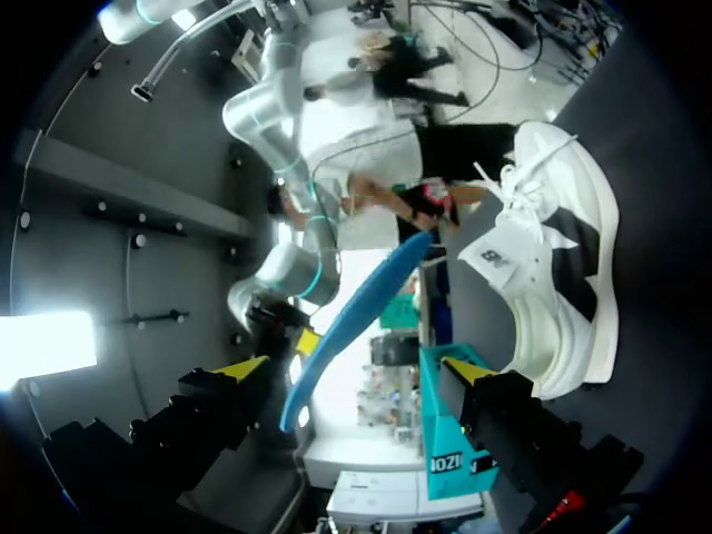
Question: What's the range from the camera to the sneaker at pixel (556, 279)?
Options: 0.14 m | 0.05 m | 0.03 m | 0.08 m
Answer: 0.14 m

Question: What's the range from the camera to the point at (451, 326)?
Options: 9.33 m | 4.93 m | 2.60 m | 17.67 m
Answer: 2.60 m

Question: What's the range from the camera to the point at (455, 85)?
Options: 1.06 m | 1.84 m
Answer: 1.84 m

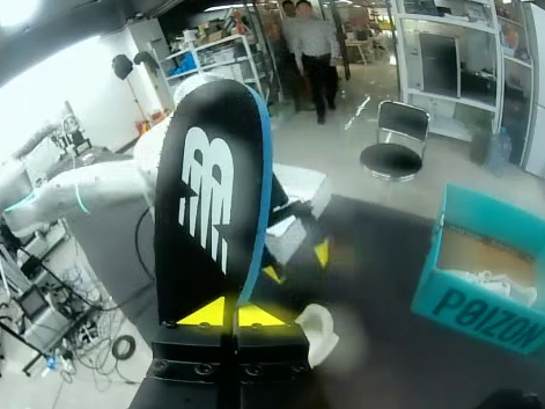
Question: What's the range from the camera to the point at (93, 109)?
Options: 15.21 m | 1.56 m | 3.33 m | 7.11 m
Answer: 3.33 m

Question: What's the range from the camera to the point at (375, 160)?
Options: 1.28 m | 0.60 m
Answer: 1.28 m

Question: What's the range from the camera to the point at (420, 293)?
Options: 0.72 m | 0.23 m | 0.40 m | 1.29 m
Answer: 0.40 m

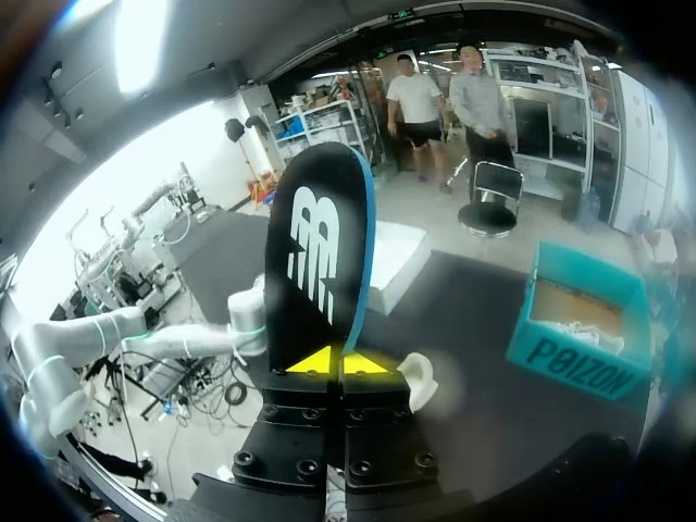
Question: What's the range from the camera to the point at (189, 275)?
Options: 0.62 m | 1.23 m | 0.87 m | 0.44 m
Answer: 1.23 m

Question: What's the range from the camera to the point at (380, 124)?
Options: 4.92 m | 12.26 m | 7.76 m | 3.12 m
Answer: 3.12 m

Question: What's the range from the camera to the point at (486, 164)?
Options: 1.12 m | 3.45 m | 1.96 m | 0.64 m
Answer: 1.12 m

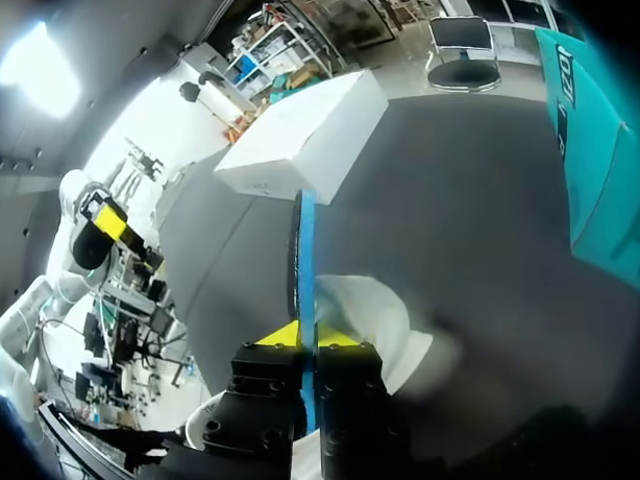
Question: What's the range from the camera to the thin insole at pixel (304, 248)?
Options: 0.06 m | 0.04 m | 0.10 m | 0.02 m
Answer: 0.10 m

Question: What's the range from the camera to the point at (207, 326)?
Options: 0.24 m | 0.15 m | 0.38 m | 0.60 m
Answer: 0.38 m

Question: What's the range from the camera to the point at (353, 109)?
Options: 0.33 m | 0.16 m
Answer: 0.33 m

